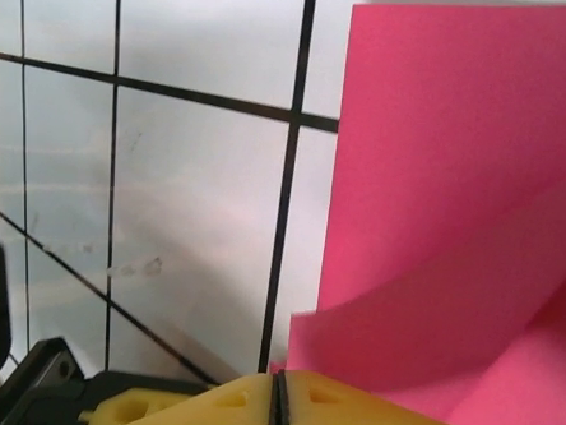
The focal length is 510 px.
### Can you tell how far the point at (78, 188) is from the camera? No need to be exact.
0.24 meters

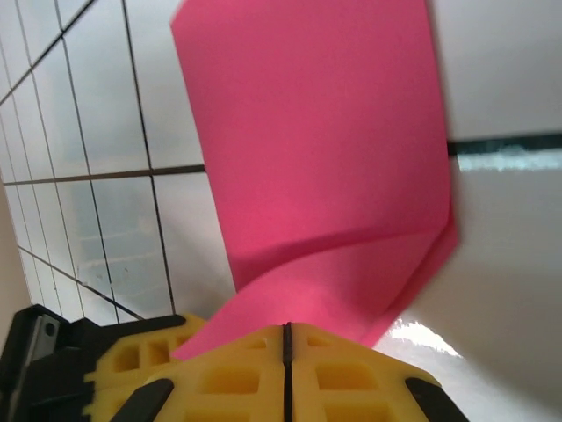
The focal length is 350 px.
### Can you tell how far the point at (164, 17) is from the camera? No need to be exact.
0.15 meters

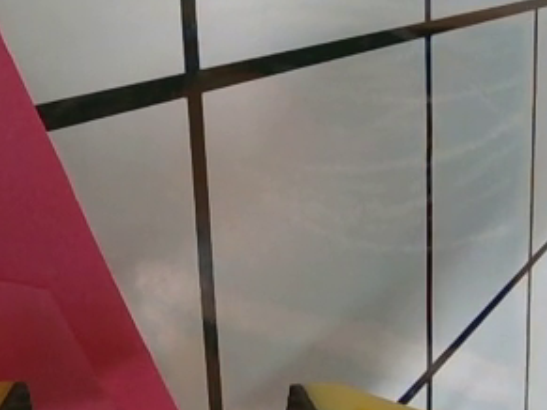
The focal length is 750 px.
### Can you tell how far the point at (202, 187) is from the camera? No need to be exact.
0.13 meters

